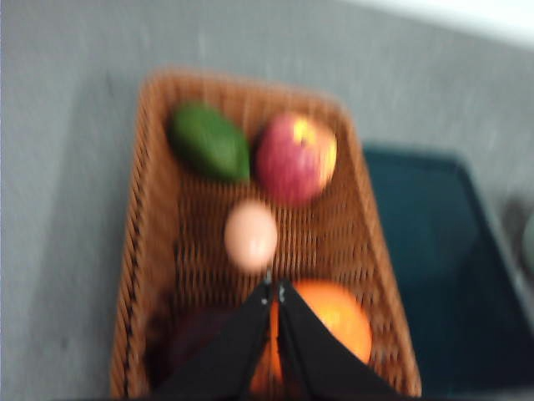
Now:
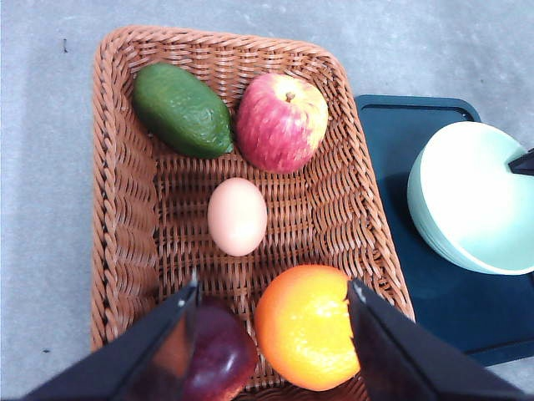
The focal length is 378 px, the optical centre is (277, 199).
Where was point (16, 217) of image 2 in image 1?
[51, 221]
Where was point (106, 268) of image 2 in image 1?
[135, 265]
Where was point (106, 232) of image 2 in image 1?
[138, 235]
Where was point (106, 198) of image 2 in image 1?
[141, 206]
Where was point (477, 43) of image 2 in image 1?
[470, 106]
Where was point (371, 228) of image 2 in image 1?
[370, 255]
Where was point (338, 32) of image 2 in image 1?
[346, 87]
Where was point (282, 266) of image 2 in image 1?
hidden
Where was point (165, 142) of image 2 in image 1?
[191, 166]
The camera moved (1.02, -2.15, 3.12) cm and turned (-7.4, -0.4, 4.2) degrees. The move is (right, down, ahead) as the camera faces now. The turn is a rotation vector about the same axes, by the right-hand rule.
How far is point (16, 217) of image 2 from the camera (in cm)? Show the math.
Same point in image 1: (51, 221)
Lens distortion: small
With the camera's turn undone = (51, 221) rotated by (7.4, 0.4, -4.2) degrees = (55, 188)
Disparity in x = 55 - 16 = 39 px
Pixels from centre = 55 - 277 = -222 px
Depth = (focal length × move right - pixels from centre × move ahead) / disparity = (378 × 1.02 - (-222) × 3.12) / 39 = (385.56 - (-692.64)) / 39 = 1078.2 / 39 = 27.6 cm
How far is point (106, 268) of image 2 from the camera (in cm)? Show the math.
Same point in image 1: (135, 265)
Lens distortion: small
With the camera's turn undone = (135, 265) rotated by (7.4, 0.4, -4.2) degrees = (144, 225)
Disparity in y = 225 - 268 = -43 px
Pixels from centre = 225 - 199 = 26 px
Depth = (focal length × move down - pixels from centre × move ahead) / disparity = (378 × (-2.15) - 26 × 3.12) / (-43) = (-812.7 - 81.12) / (-43) = -893.82 / (-43) = 20.8 cm
